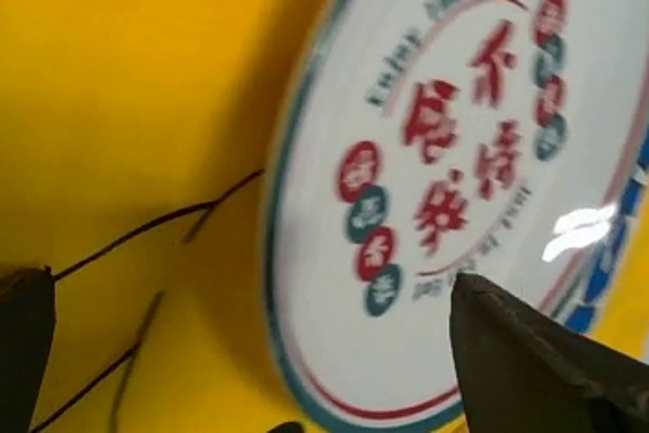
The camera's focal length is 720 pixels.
> For the white plate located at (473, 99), what's the left/right correction for the gripper? (in cm)
right: 6.8
> How much more forward travel do the fingers need to be level with the white plate? (in cm)
9.0
